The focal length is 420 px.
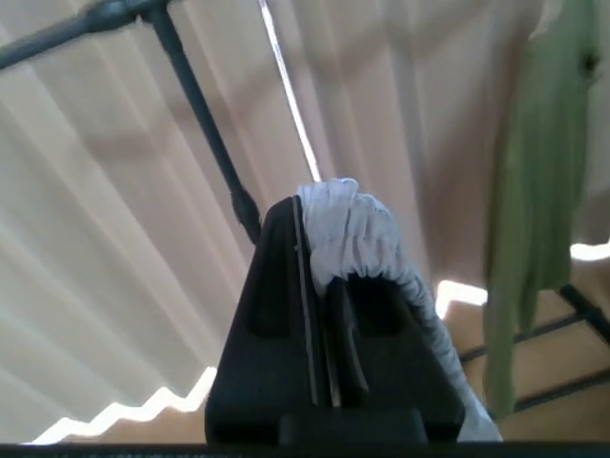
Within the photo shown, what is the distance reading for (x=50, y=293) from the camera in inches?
38.19

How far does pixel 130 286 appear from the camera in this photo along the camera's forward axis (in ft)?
3.406

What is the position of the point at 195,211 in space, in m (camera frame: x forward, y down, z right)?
(0.945, -0.040, -0.256)

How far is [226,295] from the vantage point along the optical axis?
1.139 meters

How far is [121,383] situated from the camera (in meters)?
1.268

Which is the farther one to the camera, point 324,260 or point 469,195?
point 469,195

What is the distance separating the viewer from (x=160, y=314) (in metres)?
1.125

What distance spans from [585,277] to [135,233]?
126.9 centimetres

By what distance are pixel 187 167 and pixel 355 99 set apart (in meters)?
0.375

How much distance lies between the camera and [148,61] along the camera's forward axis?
2.257ft

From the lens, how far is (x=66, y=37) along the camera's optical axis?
0.411 meters

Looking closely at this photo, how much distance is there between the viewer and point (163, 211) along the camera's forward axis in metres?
0.921

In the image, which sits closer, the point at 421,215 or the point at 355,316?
the point at 355,316

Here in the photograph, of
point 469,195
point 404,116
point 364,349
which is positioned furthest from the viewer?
point 469,195

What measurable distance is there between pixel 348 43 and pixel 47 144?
0.607m

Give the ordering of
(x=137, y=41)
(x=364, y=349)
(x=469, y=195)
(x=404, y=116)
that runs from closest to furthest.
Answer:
(x=364, y=349), (x=137, y=41), (x=404, y=116), (x=469, y=195)

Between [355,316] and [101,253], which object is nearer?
[355,316]

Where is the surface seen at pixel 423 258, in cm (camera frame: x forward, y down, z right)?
(118.2, 8.3, 32.8)

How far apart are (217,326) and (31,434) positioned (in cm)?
79.2

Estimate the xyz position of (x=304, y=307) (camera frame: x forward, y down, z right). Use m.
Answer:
(0.086, 0.016, 0.000)

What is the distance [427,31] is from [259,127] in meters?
0.378

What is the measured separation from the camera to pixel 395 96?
84.6 cm

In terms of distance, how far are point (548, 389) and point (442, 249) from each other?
43.9cm
